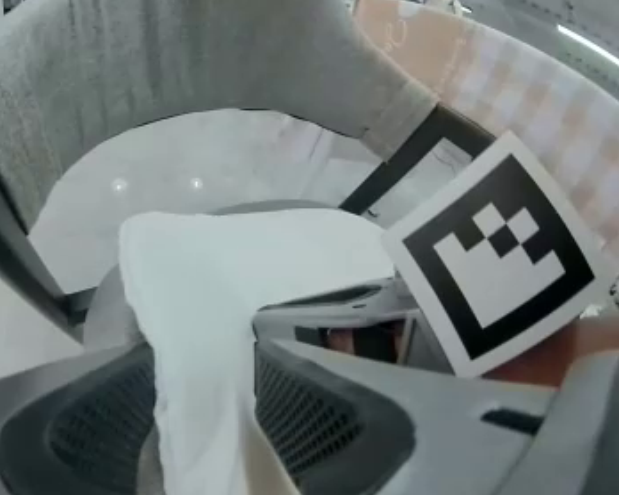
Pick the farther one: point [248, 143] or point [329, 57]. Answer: point [248, 143]
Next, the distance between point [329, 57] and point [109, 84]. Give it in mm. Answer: about 283 millimeters
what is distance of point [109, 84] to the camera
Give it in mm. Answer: about 159 millimeters
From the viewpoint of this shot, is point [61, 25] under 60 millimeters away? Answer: no
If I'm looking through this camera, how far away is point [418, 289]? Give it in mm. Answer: about 108 millimeters
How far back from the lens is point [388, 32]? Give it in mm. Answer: about 526 millimeters
